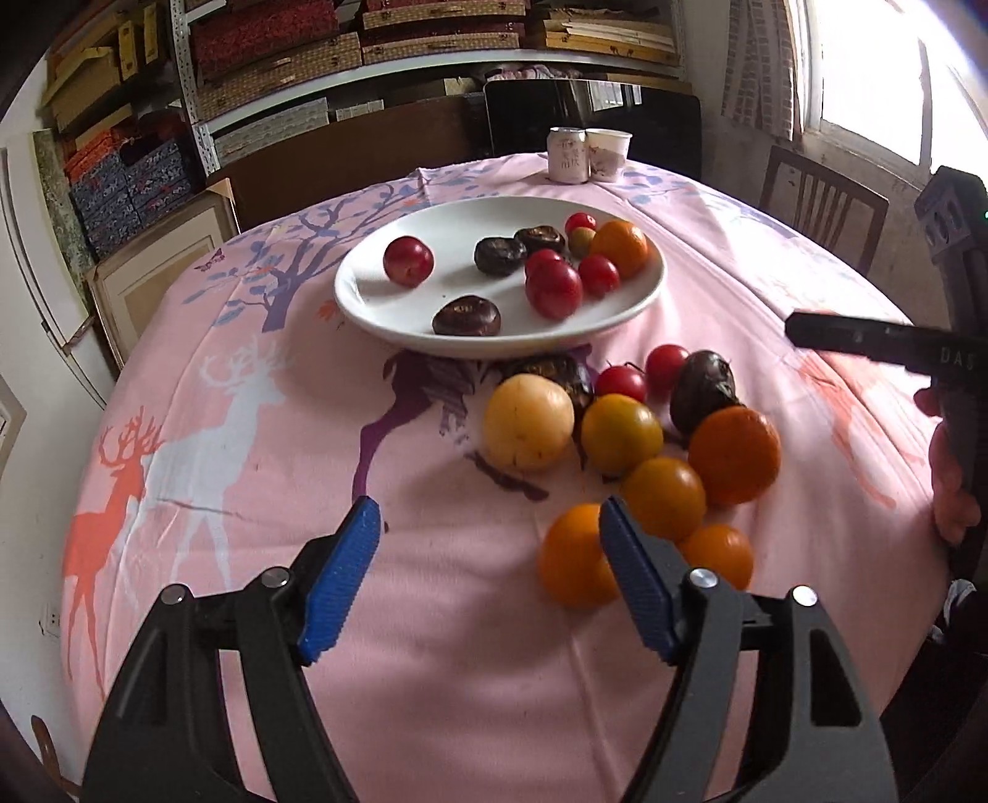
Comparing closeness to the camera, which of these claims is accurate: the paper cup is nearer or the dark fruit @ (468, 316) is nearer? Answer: the dark fruit is nearer
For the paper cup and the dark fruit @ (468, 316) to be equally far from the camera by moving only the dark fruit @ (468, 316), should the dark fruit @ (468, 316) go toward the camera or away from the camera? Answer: away from the camera
